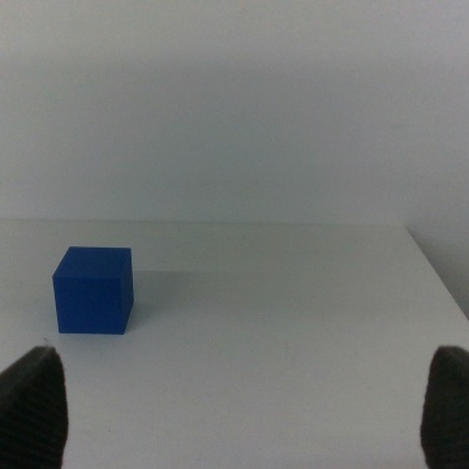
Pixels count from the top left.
Question: How far does the hand need to go straight ahead to be even with the blue cube (centimeters)?
Answer: It's 29.5 centimeters.

Question: Sideways, where's the blue cube compared to the fingertips (centimeters)?
Answer: It's 9.7 centimeters to the left.

